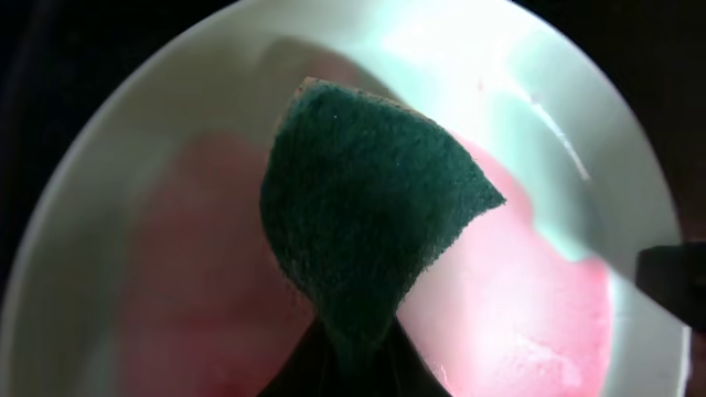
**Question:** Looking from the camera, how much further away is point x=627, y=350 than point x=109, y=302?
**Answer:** about 35 mm

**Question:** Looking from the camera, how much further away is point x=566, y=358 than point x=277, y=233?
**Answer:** about 39 mm

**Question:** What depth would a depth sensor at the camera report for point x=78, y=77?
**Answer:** about 88 mm

